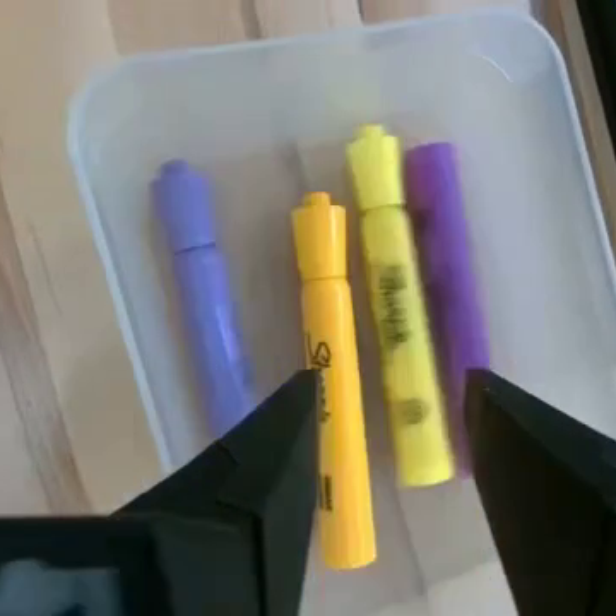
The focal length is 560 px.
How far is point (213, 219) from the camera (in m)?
0.181
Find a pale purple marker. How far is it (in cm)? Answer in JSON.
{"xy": [195, 291], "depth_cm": 17.5}
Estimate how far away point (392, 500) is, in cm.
20.5
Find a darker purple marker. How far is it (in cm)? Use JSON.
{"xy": [437, 242], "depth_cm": 19.9}
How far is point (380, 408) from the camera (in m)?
0.204
